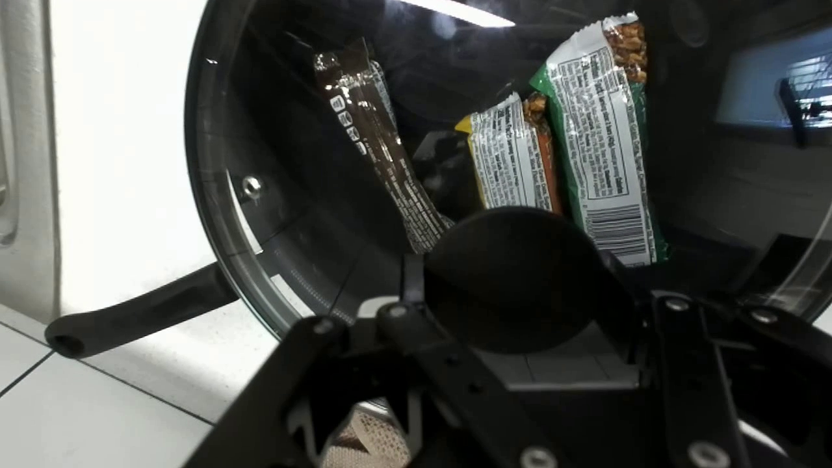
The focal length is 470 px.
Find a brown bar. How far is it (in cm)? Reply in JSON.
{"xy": [390, 156], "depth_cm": 24.9}
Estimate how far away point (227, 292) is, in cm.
27.4
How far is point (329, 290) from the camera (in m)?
0.290
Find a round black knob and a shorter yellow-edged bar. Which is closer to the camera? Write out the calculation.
Round black knob: pixel (510, 276), depth ≈ 15.4 cm
Shorter yellow-edged bar: pixel (510, 156), depth ≈ 23.7 cm
Comparison: 15.4 < 23.7
Closer to the camera: round black knob
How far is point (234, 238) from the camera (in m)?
0.246
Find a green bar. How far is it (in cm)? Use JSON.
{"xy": [604, 137], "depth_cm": 22.2}
